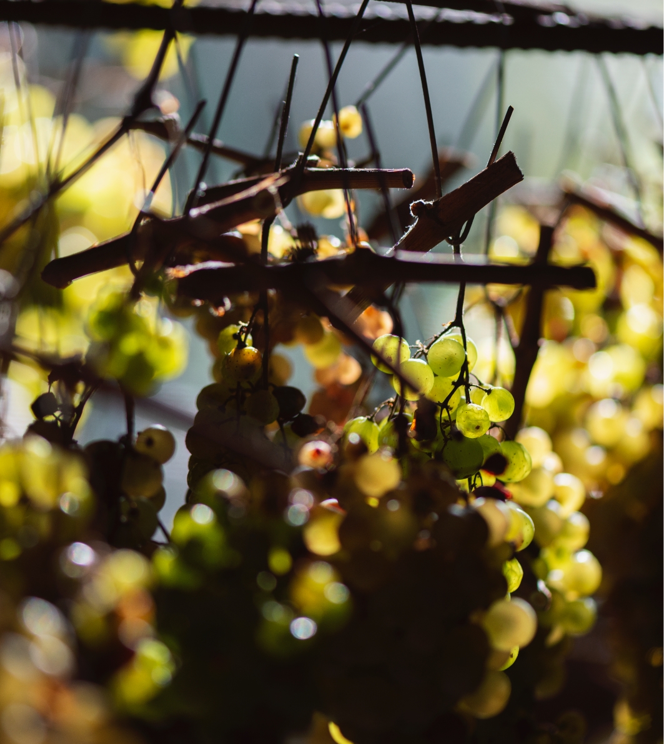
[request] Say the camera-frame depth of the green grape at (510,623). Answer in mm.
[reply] 299 mm.
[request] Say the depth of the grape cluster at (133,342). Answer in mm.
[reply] 316 mm.
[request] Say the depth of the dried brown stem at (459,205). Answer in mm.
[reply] 337 mm.
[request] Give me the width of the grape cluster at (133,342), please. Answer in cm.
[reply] 3.5 cm.
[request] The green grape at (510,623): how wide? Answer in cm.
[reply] 1.6 cm.
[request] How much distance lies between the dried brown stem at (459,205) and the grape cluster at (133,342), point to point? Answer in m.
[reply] 0.118 m.
